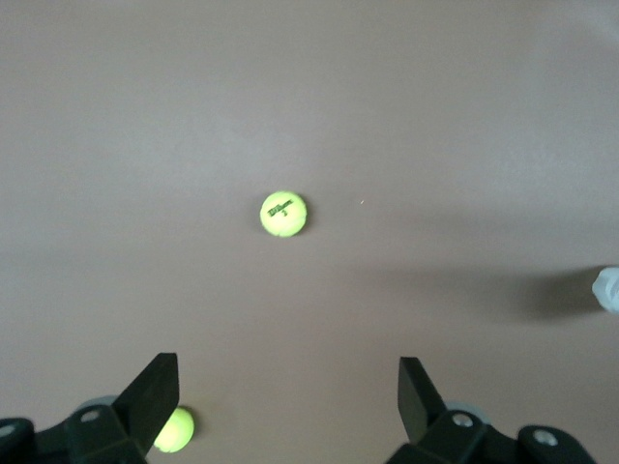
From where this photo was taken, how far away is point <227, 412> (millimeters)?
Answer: 661 millimeters.
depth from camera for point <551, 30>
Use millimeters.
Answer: About 541 millimeters from the camera.
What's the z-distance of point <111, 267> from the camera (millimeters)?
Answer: Maybe 639 millimeters.
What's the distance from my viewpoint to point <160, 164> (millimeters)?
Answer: The depth is 609 millimeters.
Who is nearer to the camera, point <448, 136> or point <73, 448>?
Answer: That would be point <73, 448>.
